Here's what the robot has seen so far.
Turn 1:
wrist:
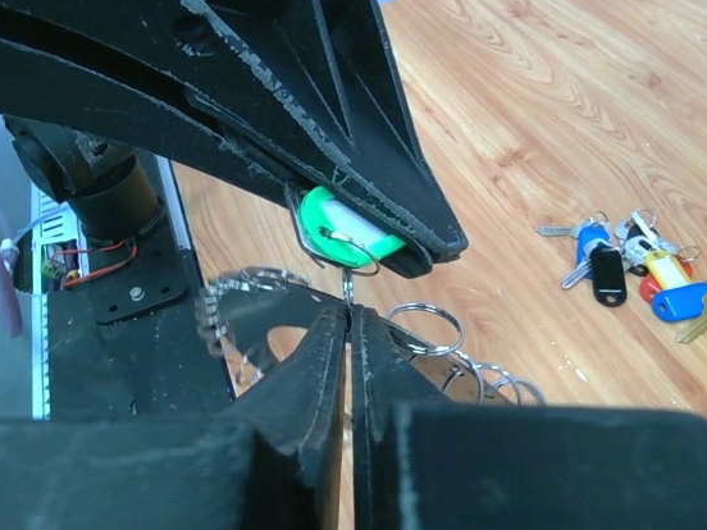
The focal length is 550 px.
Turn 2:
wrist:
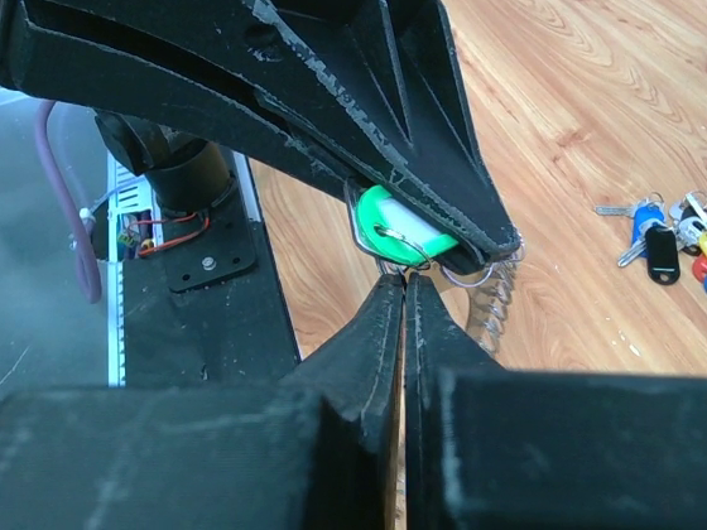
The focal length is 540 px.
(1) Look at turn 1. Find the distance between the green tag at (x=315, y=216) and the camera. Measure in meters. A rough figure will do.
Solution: 0.13 meters
